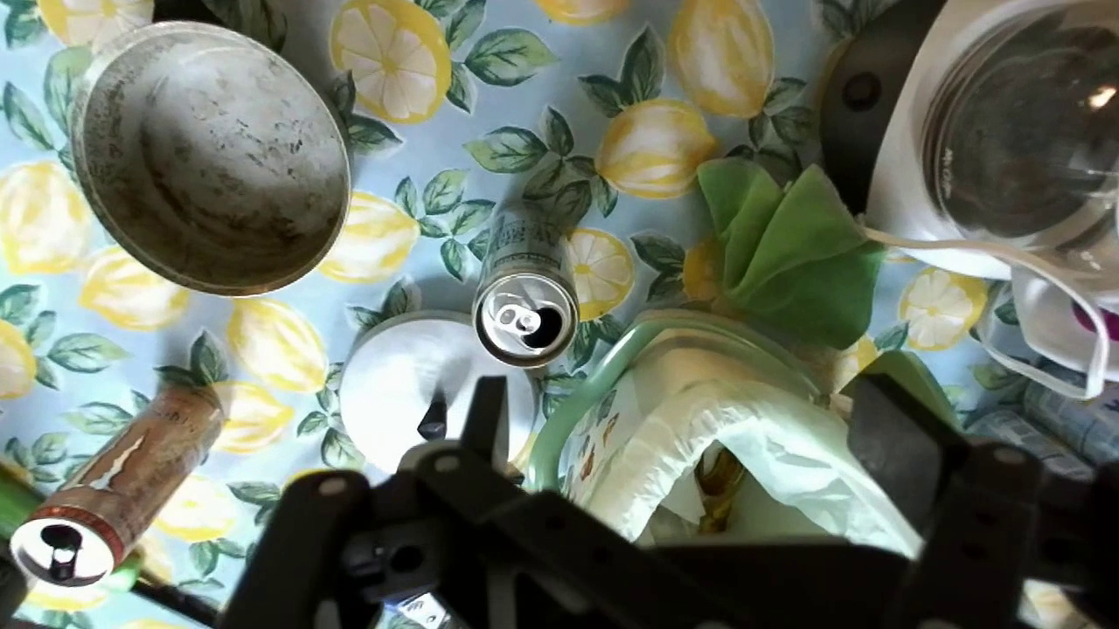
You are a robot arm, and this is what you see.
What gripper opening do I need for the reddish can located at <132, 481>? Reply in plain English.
I'd put it at 5.3 centimeters.
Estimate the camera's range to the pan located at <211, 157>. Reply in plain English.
Looks like 43.3 centimeters.
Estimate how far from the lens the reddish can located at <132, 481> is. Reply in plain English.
Maybe 40.7 centimeters.
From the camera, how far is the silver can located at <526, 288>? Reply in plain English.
It's about 32.3 centimeters away.
